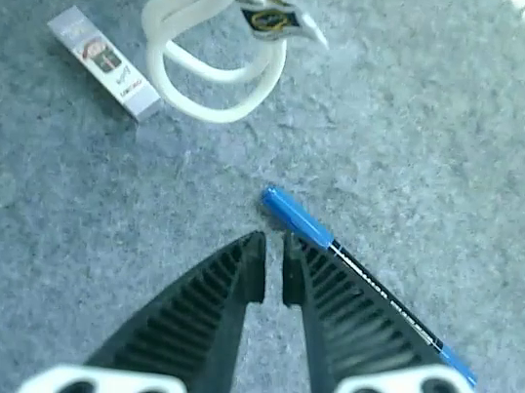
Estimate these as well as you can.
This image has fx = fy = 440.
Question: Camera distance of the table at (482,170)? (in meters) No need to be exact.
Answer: It's about 0.25m away.

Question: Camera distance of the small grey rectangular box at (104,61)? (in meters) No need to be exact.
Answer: It's about 0.20m away.

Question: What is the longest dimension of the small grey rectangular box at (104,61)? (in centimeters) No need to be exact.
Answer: Roughly 6cm at its longest.

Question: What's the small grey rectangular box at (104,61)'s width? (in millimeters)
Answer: 16mm or so.

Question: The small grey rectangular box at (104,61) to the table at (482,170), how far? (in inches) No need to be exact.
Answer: Around 8in, point to point.

